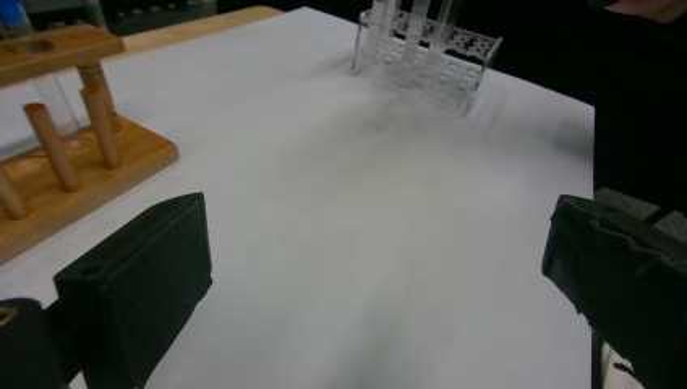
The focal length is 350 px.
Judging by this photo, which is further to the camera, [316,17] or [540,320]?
[316,17]

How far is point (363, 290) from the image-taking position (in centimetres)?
21.6

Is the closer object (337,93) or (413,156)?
(413,156)

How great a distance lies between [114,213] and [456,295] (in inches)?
9.01

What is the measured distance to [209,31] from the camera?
0.539 m

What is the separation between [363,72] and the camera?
1.465 ft

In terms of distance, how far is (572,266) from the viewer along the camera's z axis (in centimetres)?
7.8

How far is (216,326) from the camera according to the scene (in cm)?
18.5

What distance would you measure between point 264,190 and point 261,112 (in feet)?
0.377

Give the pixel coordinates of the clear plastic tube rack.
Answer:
(426, 51)

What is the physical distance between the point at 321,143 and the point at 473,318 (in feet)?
0.636

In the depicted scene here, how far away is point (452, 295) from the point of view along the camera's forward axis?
0.223m

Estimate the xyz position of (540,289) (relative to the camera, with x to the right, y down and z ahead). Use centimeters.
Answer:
(13.5, 6.5, 23.8)

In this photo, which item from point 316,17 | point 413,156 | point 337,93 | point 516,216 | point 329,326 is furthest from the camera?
point 316,17

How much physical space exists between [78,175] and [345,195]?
0.184 metres

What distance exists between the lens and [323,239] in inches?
9.49

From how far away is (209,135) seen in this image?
0.309 meters

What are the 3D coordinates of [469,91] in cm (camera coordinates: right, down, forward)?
(14.6, -11.8, 40.2)
